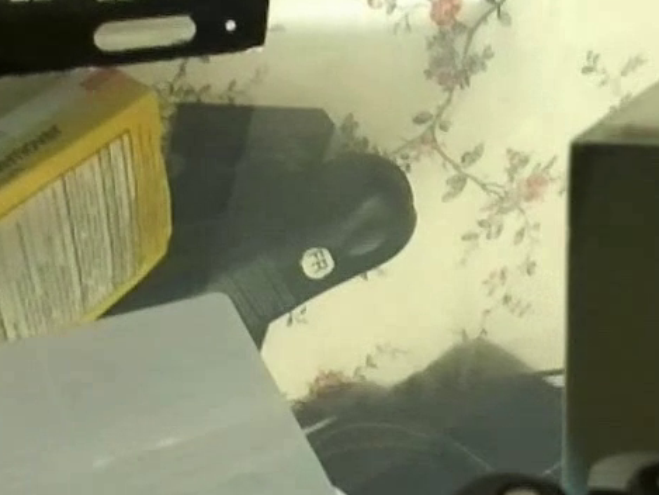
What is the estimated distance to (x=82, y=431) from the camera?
26.7 centimetres

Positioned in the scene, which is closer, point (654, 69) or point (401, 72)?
point (401, 72)

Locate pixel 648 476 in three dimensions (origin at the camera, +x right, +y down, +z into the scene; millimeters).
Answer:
(39, 28, 121)

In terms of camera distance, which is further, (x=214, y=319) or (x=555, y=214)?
(x=555, y=214)

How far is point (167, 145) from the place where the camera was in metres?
0.39

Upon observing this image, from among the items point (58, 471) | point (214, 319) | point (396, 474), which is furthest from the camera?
point (396, 474)

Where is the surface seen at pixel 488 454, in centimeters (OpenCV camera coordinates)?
(8.5, 11.3, 55.2)

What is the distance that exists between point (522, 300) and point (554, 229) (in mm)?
47

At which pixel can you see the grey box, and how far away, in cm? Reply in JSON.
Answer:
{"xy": [656, 263], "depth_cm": 13.5}

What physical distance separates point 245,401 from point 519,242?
0.869 feet

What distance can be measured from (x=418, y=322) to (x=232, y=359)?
241 millimetres

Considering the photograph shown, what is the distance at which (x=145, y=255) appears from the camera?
0.40 meters

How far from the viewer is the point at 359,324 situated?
0.50m

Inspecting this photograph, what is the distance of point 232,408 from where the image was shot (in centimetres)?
27.7

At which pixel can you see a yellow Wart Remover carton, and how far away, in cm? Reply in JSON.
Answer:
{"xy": [24, 218], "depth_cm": 33.1}

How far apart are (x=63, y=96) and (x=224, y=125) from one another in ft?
0.20

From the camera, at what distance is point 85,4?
330 millimetres

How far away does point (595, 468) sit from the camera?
5.57 inches

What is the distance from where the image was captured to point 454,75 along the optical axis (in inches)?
16.78
